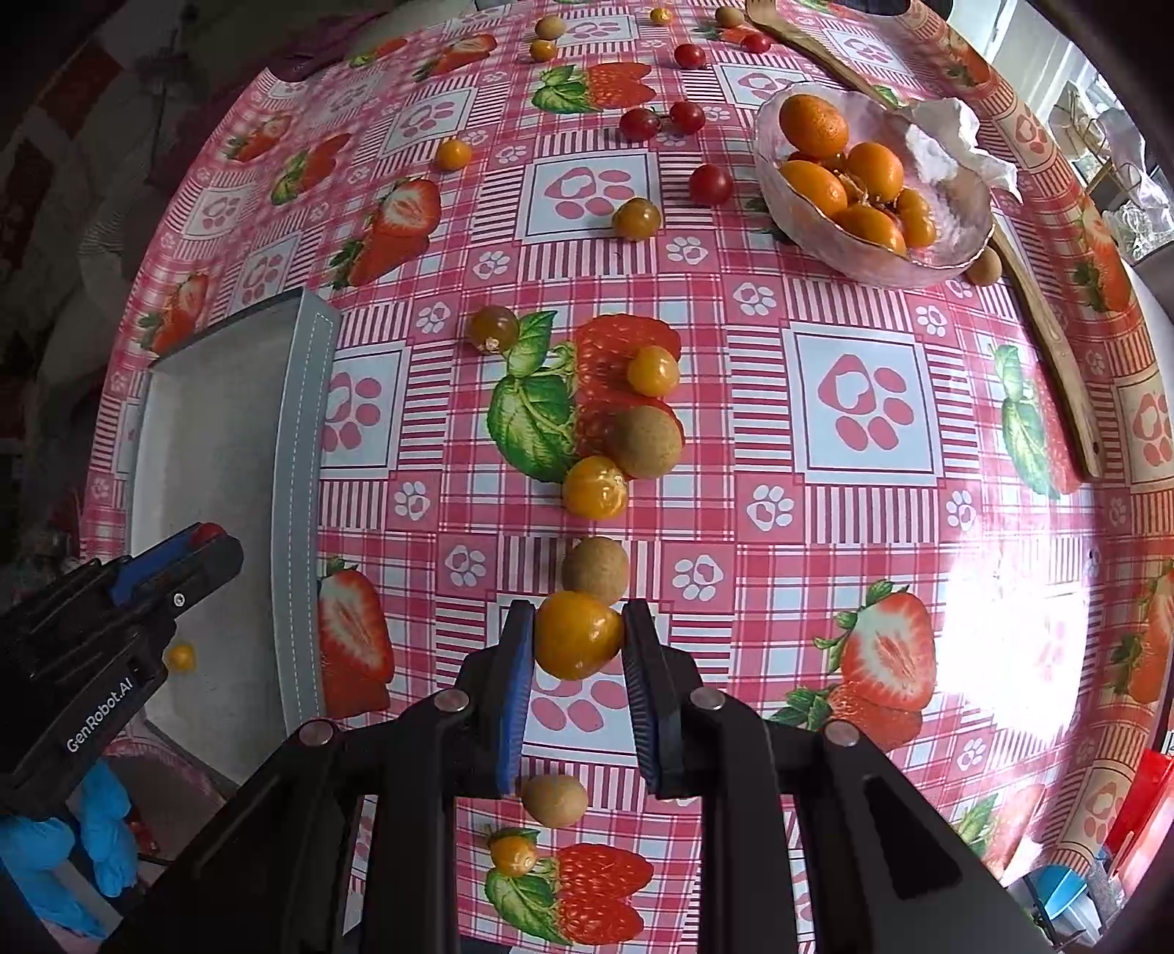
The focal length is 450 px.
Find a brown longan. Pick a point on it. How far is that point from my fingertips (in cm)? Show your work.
Where the fingertips would meet: at (579, 625), depth ≈ 12.9 cm
Brown longan: at (595, 571), depth ≈ 15.9 cm
Ahead = object depth − fingertip depth = 15.9 − 12.9 = 3.0 cm
Right of the fingertips ≈ 0.6 cm
Down from the fingertips ≈ -1.1 cm
Straight-line distance = √(ahead² + right² + down²) = √(3.0² + 0.6² + (-1.1)²) = 3.3 cm
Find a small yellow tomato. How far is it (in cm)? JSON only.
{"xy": [514, 856], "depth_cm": 15.8}
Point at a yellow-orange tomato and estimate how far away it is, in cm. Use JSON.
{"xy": [578, 635], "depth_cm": 11.0}
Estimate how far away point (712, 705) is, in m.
0.074
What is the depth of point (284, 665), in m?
0.173
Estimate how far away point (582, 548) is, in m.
0.164
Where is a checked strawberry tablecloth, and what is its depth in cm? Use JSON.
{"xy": [866, 514], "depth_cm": 16.1}
